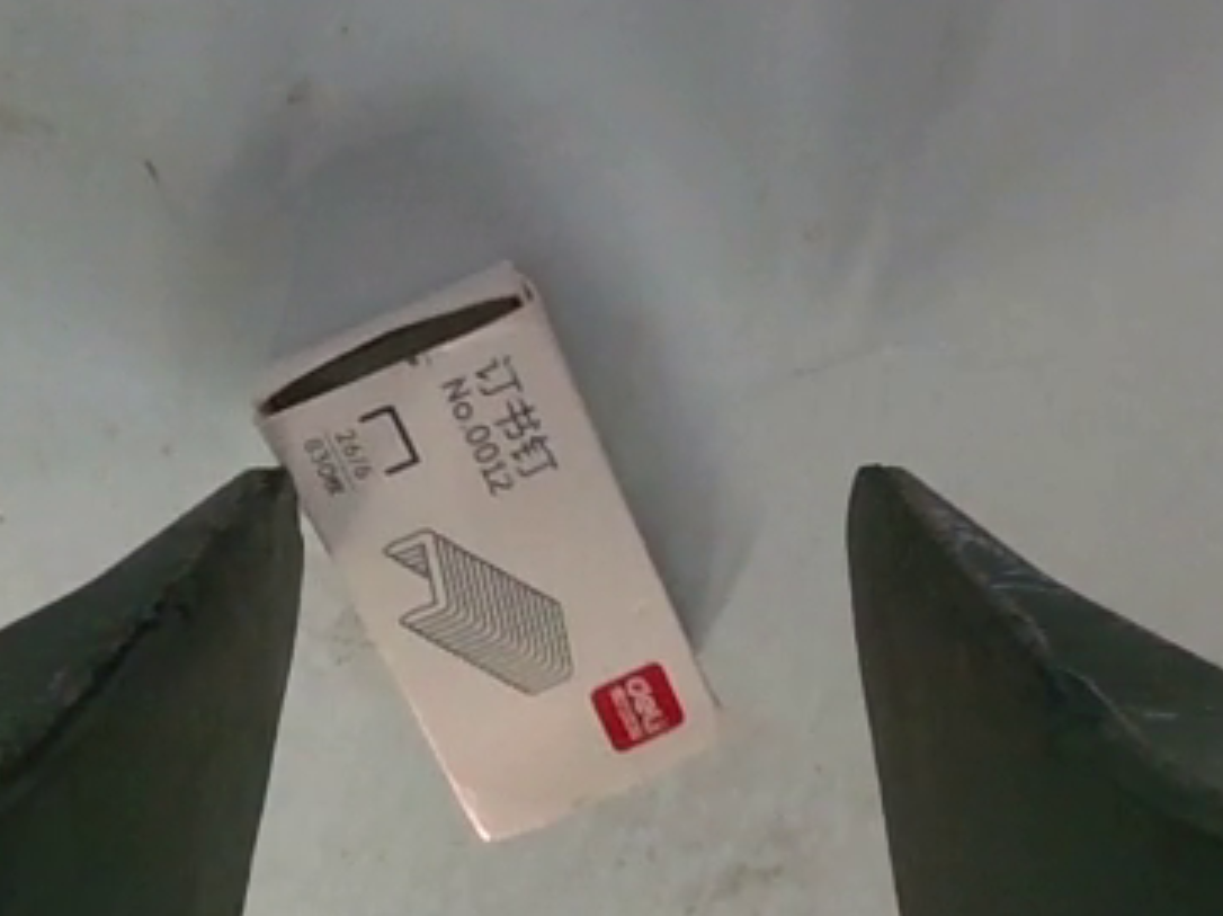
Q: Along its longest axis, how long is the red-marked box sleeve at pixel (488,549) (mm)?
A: 58 millimetres
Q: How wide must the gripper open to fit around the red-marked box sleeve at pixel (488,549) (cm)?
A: 3.1 centimetres
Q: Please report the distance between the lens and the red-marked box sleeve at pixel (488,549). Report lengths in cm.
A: 15.1 centimetres
